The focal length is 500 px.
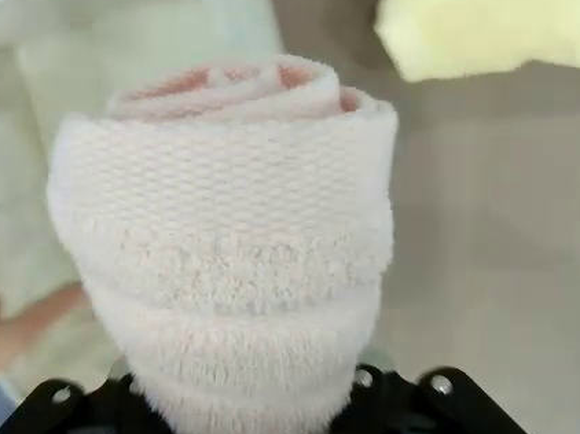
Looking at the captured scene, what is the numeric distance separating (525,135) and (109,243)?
1.093 ft

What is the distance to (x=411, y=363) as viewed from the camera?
1.384ft

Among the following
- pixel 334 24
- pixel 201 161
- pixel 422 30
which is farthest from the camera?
pixel 334 24

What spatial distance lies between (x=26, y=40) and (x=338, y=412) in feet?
1.163

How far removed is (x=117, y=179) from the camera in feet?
0.255

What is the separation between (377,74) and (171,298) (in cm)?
28.5

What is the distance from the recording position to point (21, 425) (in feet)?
0.283

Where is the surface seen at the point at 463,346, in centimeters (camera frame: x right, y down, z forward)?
(15.3, 11.4, 41.0)

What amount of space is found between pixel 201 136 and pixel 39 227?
1.130 feet

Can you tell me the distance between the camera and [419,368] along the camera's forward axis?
42.3 cm

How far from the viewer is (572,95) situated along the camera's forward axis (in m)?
0.320

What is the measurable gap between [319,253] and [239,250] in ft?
0.045

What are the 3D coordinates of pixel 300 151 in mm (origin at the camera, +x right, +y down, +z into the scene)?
(2, -10, 77)

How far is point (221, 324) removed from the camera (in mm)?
85

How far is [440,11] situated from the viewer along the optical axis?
9.73 inches

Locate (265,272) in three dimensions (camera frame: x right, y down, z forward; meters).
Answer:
(-0.004, 0.009, 0.082)

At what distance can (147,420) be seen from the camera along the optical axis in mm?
94

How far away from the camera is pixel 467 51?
26.1cm

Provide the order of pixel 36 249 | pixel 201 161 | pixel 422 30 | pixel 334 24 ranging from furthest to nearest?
1. pixel 36 249
2. pixel 334 24
3. pixel 422 30
4. pixel 201 161

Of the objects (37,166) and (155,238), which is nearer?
(155,238)

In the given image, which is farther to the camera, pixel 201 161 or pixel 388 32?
pixel 388 32

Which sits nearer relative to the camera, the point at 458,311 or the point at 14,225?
the point at 14,225

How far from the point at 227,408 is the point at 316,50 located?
28.3cm
